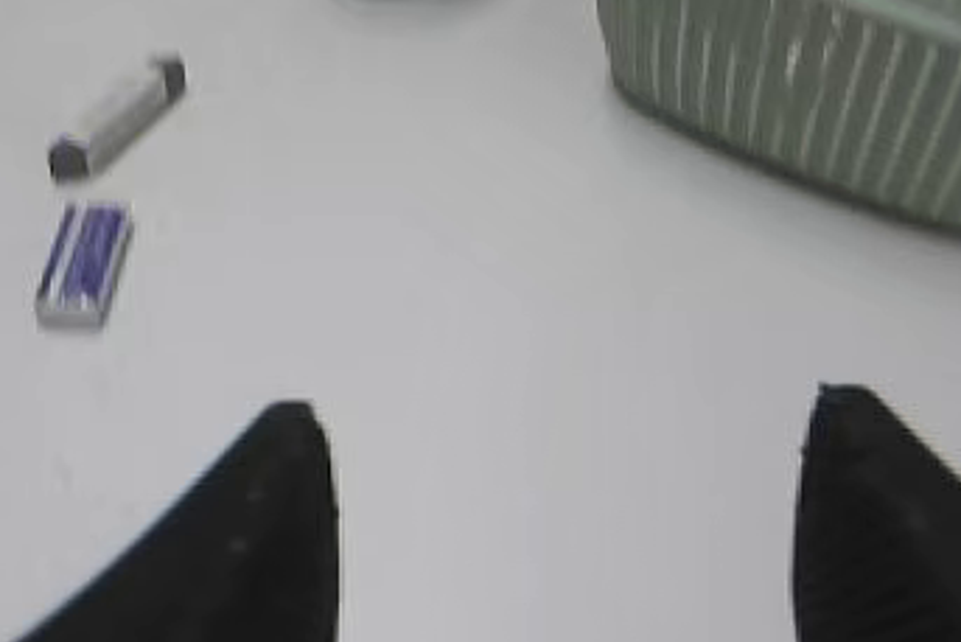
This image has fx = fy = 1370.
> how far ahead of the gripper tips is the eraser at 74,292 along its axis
around 0.301m
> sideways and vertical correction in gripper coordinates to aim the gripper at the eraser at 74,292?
left 0.157m; down 0.134m
